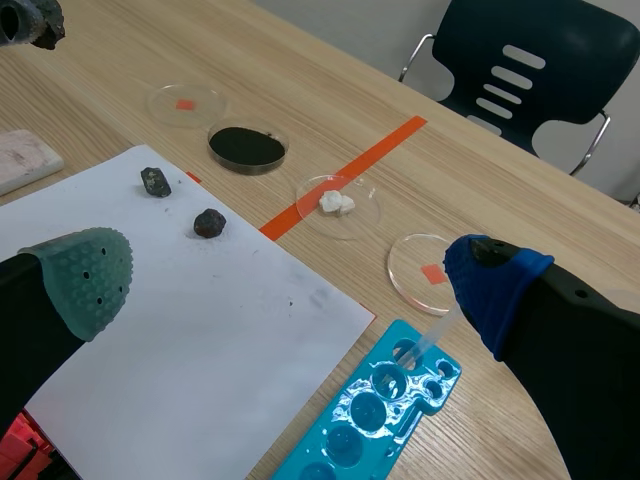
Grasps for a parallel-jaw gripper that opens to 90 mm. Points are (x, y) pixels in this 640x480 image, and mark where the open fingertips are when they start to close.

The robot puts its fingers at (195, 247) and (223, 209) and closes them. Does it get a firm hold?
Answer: Yes

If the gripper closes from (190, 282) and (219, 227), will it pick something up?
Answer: No

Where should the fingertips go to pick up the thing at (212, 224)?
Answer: [[182, 228], [237, 226]]

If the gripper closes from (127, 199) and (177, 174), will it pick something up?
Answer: Yes

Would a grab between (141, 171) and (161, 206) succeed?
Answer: Yes

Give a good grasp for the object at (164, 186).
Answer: [[135, 195], [174, 179]]

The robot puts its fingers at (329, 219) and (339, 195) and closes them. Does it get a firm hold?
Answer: Yes

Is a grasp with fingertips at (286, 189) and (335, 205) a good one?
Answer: No

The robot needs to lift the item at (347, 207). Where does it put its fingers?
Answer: [[315, 192], [353, 220]]

